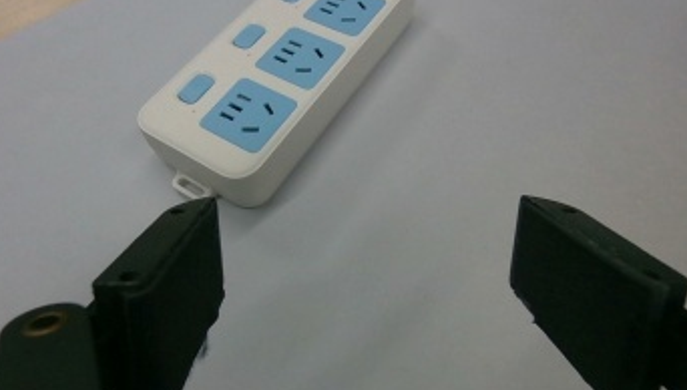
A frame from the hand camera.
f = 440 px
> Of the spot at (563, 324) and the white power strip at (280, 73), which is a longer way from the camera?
The white power strip at (280, 73).
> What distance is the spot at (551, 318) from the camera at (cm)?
About 8.7cm.
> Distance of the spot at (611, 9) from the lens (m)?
About 0.283m.
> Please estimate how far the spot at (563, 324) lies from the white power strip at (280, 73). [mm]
About 170mm.
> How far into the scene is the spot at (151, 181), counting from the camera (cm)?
About 21.9cm.
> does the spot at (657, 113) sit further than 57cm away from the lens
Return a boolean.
False
